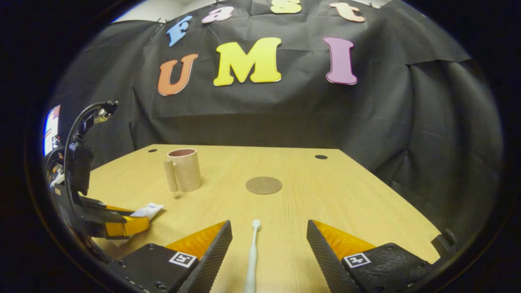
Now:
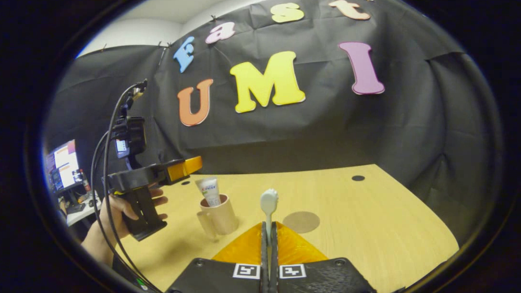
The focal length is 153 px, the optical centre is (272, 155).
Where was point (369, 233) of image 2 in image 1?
[330, 198]
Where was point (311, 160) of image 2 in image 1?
[277, 137]
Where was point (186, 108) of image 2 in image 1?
[165, 78]
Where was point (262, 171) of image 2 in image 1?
[229, 144]
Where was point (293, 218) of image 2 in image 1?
[256, 181]
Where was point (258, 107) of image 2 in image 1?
[235, 82]
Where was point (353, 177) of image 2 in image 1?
[316, 156]
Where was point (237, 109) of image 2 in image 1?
[215, 83]
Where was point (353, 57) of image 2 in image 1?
[334, 50]
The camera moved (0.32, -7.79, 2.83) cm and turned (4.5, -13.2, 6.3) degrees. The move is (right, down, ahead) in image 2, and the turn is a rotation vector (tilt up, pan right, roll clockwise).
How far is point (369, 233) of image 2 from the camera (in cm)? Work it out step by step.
Match in image 1: (330, 198)
Lens distortion: too large to triangulate
Depth ≈ 24.6 cm
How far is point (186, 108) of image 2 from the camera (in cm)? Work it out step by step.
Match in image 1: (165, 78)
Lens distortion: too large to triangulate
Depth ≈ 85.1 cm
